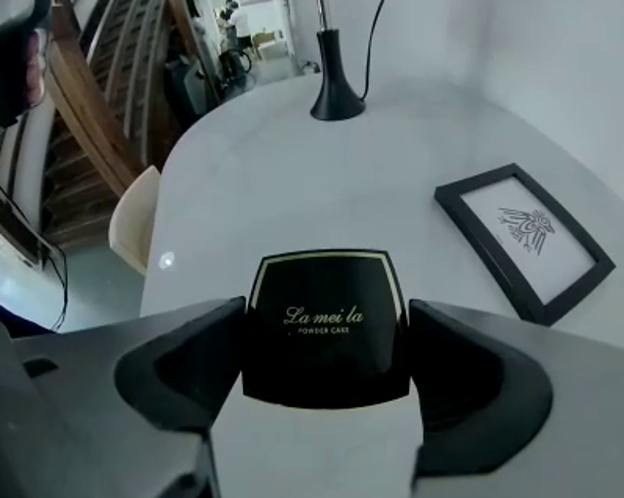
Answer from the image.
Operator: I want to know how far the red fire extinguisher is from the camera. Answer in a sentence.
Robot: This photo doesn't show any red fire extinguisher.
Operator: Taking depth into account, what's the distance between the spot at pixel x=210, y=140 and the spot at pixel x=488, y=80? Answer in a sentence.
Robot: distance from the spot at pixel x=210, y=140 to the spot at pixel x=488, y=80 is roughly 20.4 inches
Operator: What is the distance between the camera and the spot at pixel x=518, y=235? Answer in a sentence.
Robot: The depth of the spot at pixel x=518, y=235 is 6.5 inches.
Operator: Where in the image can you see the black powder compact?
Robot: x=325, y=328
